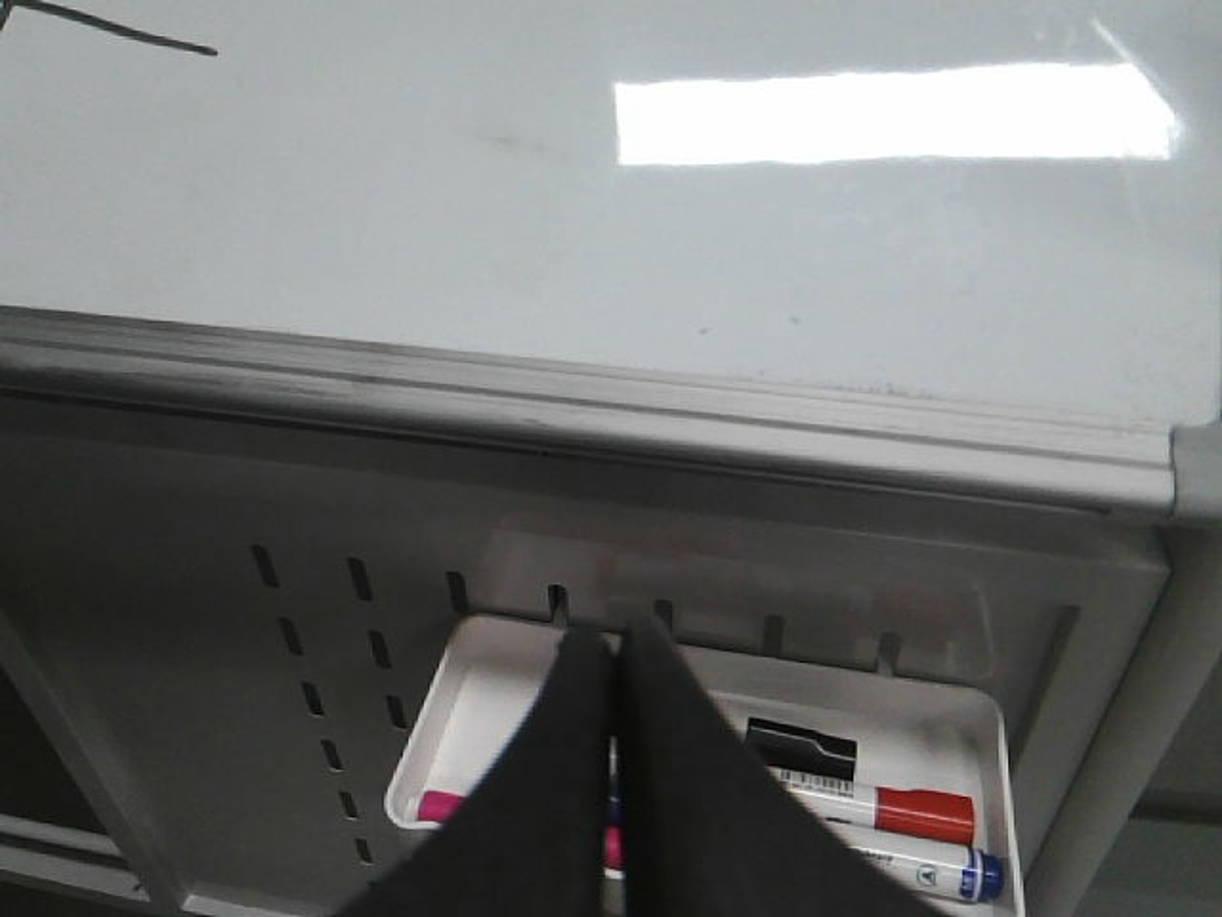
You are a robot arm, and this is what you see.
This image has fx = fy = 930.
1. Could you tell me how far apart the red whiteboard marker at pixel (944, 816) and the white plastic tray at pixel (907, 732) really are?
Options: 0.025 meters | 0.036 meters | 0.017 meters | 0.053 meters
0.036 meters
